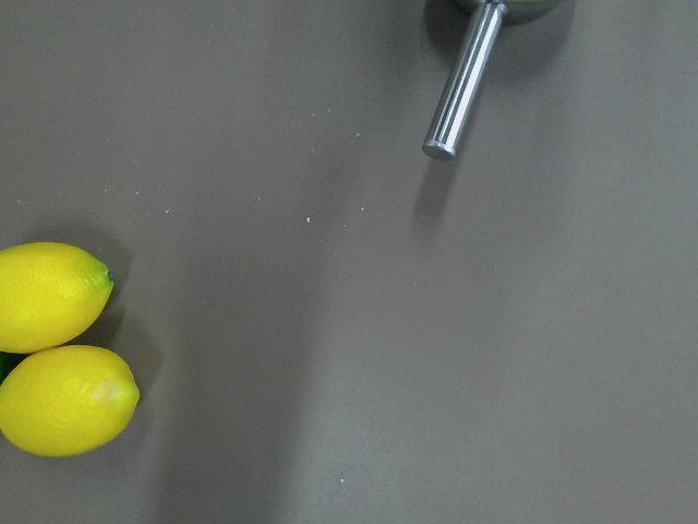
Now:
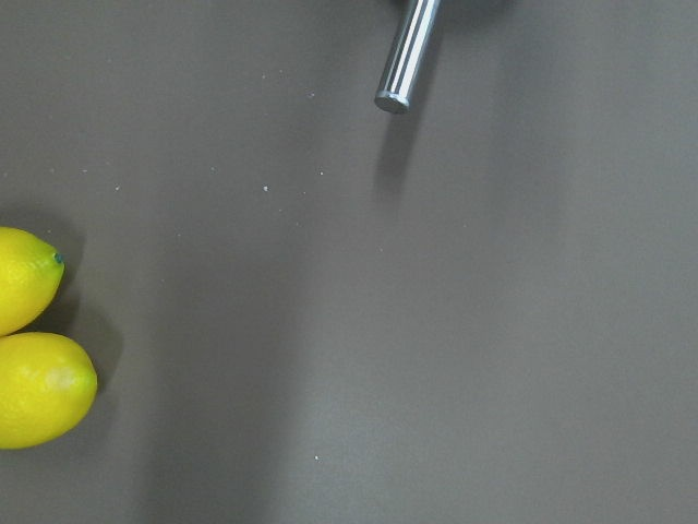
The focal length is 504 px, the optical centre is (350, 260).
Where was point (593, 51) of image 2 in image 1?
[625, 109]
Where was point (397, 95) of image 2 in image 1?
[445, 145]
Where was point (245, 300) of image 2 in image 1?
[283, 325]
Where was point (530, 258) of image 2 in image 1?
[556, 300]
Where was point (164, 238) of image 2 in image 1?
[208, 261]
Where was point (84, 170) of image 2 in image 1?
[136, 192]
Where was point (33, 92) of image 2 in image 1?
[93, 116]
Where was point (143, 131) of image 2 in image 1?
[195, 159]
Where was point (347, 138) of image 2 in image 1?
[388, 176]
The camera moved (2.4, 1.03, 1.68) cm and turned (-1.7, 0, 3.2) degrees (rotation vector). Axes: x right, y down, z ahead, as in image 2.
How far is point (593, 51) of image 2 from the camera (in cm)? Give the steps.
In image 1: (625, 109)
Lens distortion: small
Without the rotation = (625, 109) rotated by (1.7, 0, -3.2) degrees = (618, 77)
Parallax in y = 77 − 51 = 26 px
Pixels from centre = 77 − 260 = -183 px
Depth = (focal length × move down − pixels from centre × move ahead) ÷ parallax = (504 × 1.03 − (-183) × 1.68) ÷ 26 = (519.12 − (-307.44)) ÷ 26 = 826.56 ÷ 26 = 31.8 cm
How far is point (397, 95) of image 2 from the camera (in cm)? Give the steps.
In image 1: (445, 145)
Lens distortion: small
Without the rotation = (445, 145) rotated by (1.7, 0, -3.2) degrees = (439, 124)
Parallax in x = 439 − 397 = 42 px
Pixels from centre = 439 − 350 = 89 px
Depth = (focal length × move right − pixels from centre × move ahead) ÷ parallax = (504 × 2.4 − 89 × 1.68) ÷ 42 = (1209.6 − 149.52) ÷ 42 = 1060.08 ÷ 42 = 25.2 cm
